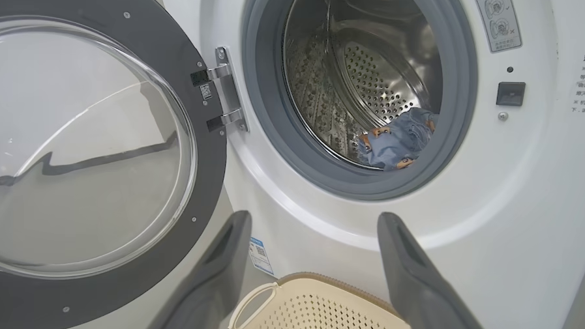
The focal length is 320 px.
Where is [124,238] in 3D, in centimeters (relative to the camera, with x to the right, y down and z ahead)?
(-25.2, 11.1, 47.6)

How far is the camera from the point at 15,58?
1.228 ft

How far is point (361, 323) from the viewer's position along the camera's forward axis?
0.527 metres

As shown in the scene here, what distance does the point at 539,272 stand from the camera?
32.3 cm

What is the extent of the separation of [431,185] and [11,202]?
512mm

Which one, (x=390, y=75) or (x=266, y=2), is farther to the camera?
(x=390, y=75)

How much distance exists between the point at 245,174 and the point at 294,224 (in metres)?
0.131

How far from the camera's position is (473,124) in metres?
0.326

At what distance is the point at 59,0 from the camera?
1.286ft

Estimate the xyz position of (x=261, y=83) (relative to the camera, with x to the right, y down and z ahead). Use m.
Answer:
(-0.049, -0.124, 0.511)

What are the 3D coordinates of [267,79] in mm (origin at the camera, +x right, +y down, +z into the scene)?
(-41, -132, 521)

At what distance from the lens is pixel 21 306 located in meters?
0.389

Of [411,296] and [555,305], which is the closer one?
[411,296]

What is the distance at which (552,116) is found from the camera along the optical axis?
0.263 metres

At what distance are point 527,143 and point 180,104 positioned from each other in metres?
0.441

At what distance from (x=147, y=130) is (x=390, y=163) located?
0.363 meters

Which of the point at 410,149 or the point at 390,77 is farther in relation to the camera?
the point at 390,77

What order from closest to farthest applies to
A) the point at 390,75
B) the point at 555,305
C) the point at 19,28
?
the point at 555,305
the point at 19,28
the point at 390,75

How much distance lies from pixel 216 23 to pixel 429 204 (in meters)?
0.401

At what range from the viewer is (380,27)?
703 mm

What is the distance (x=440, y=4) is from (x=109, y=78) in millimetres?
397

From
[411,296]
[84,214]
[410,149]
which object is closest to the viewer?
[411,296]

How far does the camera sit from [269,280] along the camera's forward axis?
75.1 cm
